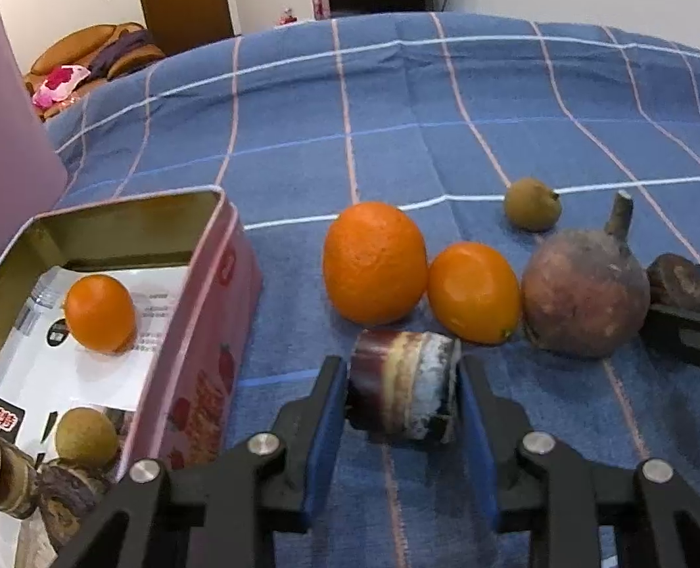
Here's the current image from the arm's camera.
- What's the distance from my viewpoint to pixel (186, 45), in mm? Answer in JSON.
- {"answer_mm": 3354}
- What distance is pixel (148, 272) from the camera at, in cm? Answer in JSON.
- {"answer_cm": 19.7}
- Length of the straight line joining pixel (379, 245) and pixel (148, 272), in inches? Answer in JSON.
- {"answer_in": 5.3}
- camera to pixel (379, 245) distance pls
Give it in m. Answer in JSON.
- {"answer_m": 0.138}
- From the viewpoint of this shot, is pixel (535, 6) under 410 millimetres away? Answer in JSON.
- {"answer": false}
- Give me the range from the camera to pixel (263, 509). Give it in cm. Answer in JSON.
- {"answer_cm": 6.7}
